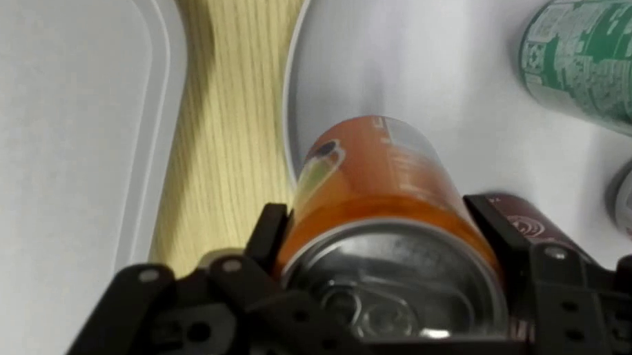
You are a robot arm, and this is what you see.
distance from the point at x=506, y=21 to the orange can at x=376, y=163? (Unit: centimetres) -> About 13.7 cm.
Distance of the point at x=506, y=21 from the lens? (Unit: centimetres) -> About 24.4 cm.
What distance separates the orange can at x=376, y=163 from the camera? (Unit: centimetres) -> About 15.0 cm.
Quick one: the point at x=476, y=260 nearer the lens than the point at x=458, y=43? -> Yep.
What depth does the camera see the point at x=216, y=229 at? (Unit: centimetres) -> About 27.4 cm.
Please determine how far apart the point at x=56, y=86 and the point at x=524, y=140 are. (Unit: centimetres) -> About 23.7 cm.
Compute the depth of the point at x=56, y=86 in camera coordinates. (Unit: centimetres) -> About 24.1 cm.
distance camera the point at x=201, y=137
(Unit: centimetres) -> About 25.7 cm.
